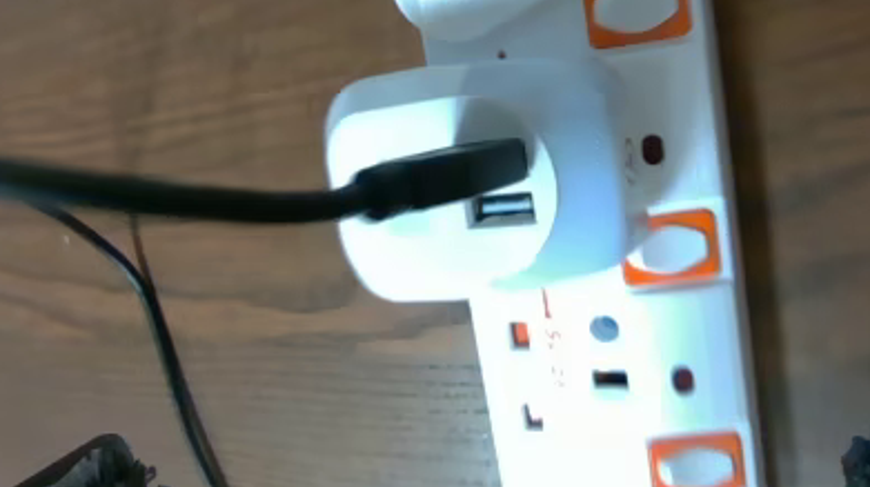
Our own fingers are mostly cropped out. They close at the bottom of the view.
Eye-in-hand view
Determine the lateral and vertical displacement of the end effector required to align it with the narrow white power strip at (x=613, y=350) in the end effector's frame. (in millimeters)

32mm right / 31mm down

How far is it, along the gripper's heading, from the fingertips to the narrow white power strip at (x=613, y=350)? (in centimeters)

around 7.0cm

